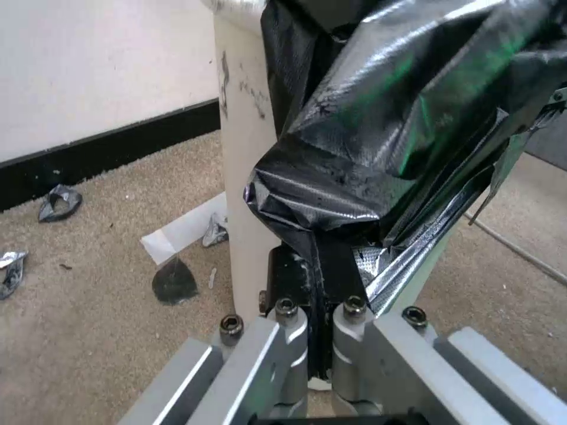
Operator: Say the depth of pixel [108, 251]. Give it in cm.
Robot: 40.0 centimetres from the camera.
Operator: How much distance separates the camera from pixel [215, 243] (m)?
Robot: About 0.435 metres.
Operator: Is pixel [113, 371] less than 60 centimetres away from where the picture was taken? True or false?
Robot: true
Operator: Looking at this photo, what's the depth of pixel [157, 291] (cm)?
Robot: 37.0 centimetres, roughly.
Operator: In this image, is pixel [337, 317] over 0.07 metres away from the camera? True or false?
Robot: true
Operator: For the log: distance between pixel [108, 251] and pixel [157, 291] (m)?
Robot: It comes to 0.095 metres.
